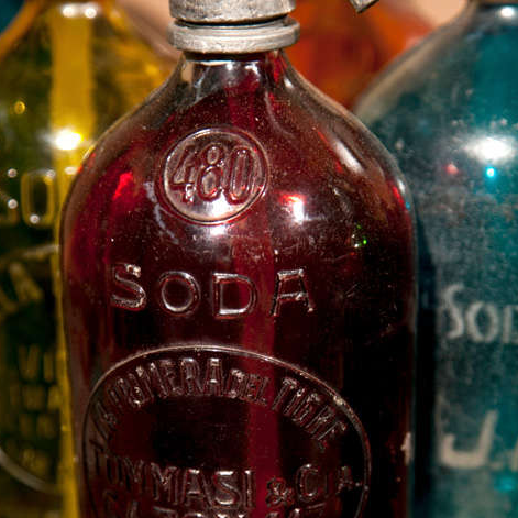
dist the oval embossed medallion @ (222, 480) to the glass bottle body @ (244, 421) in millimetres? Tell me briefly.
They're about 21 mm apart.
Determine whether the oval embossed medallion @ (222, 480) is positioned at a distance of less than 270 mm from the camera. True or false?
false
what depth is the glass bottle body @ (244, 421) at
Answer in millimetres. Tell me briefly.
I'd estimate 648 mm.
Find the depth of the embossed soda text @ (219, 294). Answer in millimetres. Tell me briefly.
Roughly 634 mm.
